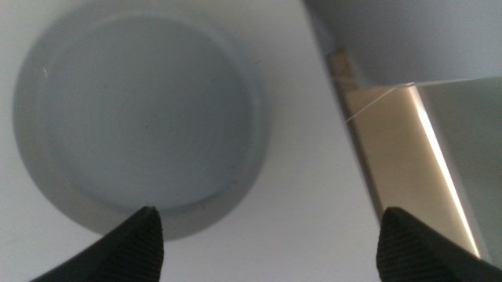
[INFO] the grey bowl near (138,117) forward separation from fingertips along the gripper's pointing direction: 0.158 meters.
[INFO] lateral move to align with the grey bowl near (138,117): 0.091 meters to the left.
